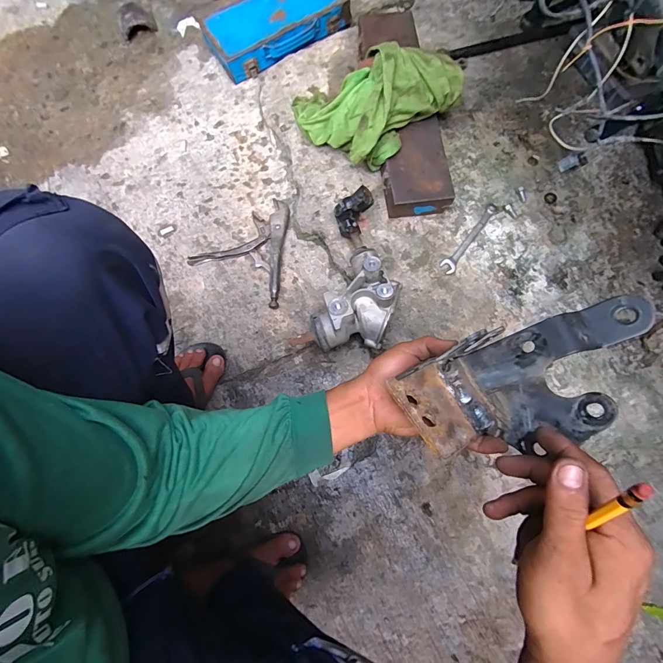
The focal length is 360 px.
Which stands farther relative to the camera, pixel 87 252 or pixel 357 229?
pixel 357 229

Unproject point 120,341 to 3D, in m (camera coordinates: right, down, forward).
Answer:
(-0.167, 0.008, 0.283)

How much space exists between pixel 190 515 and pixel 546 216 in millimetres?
757

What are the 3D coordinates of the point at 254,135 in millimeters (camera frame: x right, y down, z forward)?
(-168, -428, 780)

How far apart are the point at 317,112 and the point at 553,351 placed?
599 mm

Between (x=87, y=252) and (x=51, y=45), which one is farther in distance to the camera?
(x=51, y=45)

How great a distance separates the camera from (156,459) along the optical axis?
1.058 ft

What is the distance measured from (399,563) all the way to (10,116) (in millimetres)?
1244

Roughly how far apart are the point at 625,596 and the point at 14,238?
17.06 inches

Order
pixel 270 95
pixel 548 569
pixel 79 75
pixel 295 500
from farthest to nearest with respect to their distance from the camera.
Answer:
pixel 79 75, pixel 270 95, pixel 295 500, pixel 548 569

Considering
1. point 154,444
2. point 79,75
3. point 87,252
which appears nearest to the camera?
point 87,252

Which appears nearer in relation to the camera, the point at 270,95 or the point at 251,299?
the point at 251,299

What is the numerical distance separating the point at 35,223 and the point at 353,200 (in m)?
0.470

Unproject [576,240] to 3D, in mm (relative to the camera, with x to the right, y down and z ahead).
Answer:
(465, -172, 675)

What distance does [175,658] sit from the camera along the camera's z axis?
0.297m

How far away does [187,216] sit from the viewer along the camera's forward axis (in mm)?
741

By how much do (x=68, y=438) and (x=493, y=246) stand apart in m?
0.683

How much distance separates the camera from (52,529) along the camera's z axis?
246mm

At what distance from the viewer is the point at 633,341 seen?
63.1 cm

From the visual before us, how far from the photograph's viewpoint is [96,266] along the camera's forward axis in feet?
0.823

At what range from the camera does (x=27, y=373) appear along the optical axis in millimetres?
257

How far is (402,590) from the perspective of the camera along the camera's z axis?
563 millimetres

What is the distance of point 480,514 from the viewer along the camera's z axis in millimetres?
583
